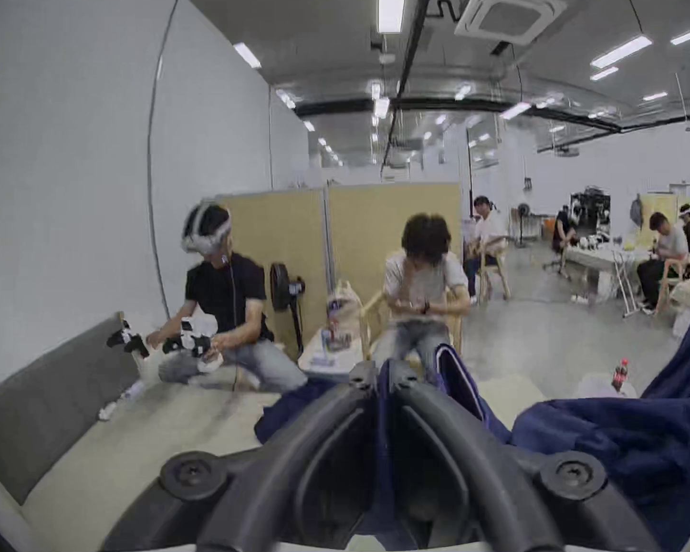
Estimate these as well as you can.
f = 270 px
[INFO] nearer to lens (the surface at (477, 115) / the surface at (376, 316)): the surface at (376, 316)
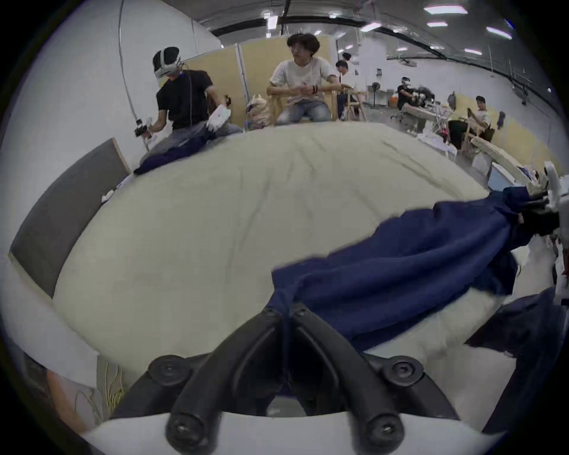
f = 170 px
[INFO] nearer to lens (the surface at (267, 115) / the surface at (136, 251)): the surface at (136, 251)
